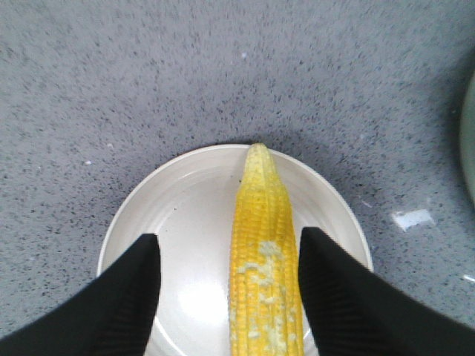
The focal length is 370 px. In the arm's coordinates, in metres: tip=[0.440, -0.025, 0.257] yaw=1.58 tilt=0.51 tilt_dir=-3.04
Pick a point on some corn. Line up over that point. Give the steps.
Corn: at (264, 293)
Going straight down, the gripper lands at: (234, 232)
Error right in the image ≈ 0.019 m
Error up in the image ≈ -0.037 m
Image right, in the arm's axes = (cos(yaw), sin(yaw)) = (cos(1.58), sin(1.58)) = (-0.009, 1.000)
Image up, in the arm's axes = (-sin(yaw), cos(yaw)) = (-1.000, -0.009)
Move = error right × image right + error up × image up = 0.019 × (-0.009, 1.000) + (-0.037) × (-1.000, -0.009) = (0.037, 0.019) m
New position = tip + move = (0.440, -0.025) + (0.037, 0.019) = (0.477, -0.006) m
Distance to move = √(0.037² + 0.019²) = 0.042 m
Lined up before moving (within 0.02 m)? 0.042 ≥ 0.02, so no
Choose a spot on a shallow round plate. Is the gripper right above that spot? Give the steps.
Shallow round plate: at (182, 203)
Going straight down, the gripper lands at: (234, 232)
Error right in the image ≈ -0.042 m
Error up in the image ≈ 0.019 m
Image right, in the arm's axes = (cos(yaw), sin(yaw)) = (cos(1.58), sin(1.58)) = (-0.009, 1.000)
Image up, in the arm's axes = (-sin(yaw), cos(yaw)) = (-1.000, -0.009)
Move = error right × image right + error up × image up = -0.042 × (-0.009, 1.000) + 0.019 × (-1.000, -0.009) = (-0.019, -0.042) m
New position = tip + move = (0.440, -0.025) + (-0.019, -0.042) = (0.421, -0.067) m
Distance to move = √((-0.019)² + (-0.042)²) = 0.046 m
Lined up (within 0.02 m)? 0.046 ≥ 0.02, so no
